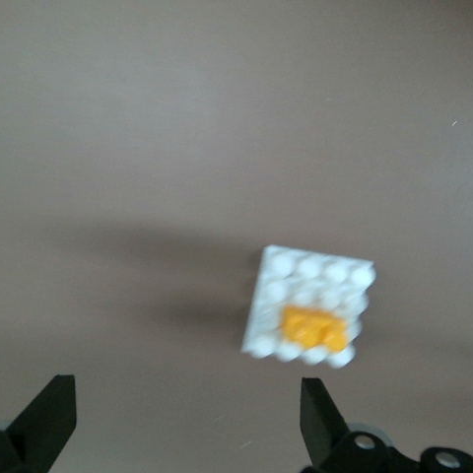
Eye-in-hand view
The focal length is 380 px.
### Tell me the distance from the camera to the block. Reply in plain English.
I'd say 42.0 cm.

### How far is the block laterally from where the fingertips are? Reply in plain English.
Looks like 12.4 cm right.

